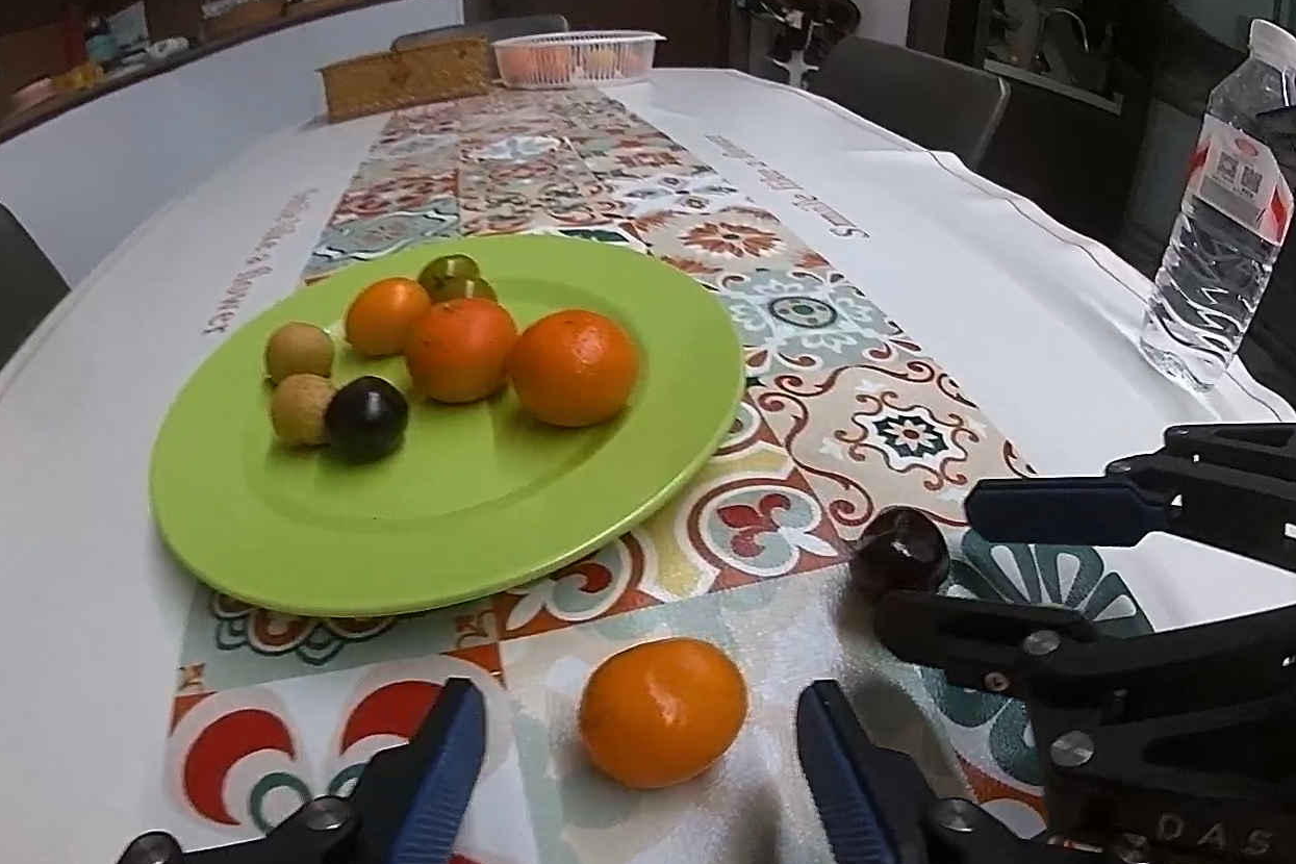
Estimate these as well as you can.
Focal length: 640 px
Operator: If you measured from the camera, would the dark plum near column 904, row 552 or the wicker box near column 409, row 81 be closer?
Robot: Going with the dark plum.
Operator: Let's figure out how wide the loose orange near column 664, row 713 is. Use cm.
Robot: Best guess: 3.5 centimetres.
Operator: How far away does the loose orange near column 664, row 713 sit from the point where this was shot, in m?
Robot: It's roughly 0.117 metres from the lens.
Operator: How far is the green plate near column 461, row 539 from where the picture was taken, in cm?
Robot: 16.1 centimetres or so.
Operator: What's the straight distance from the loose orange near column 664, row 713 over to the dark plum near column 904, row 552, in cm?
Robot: roughly 7.4 centimetres
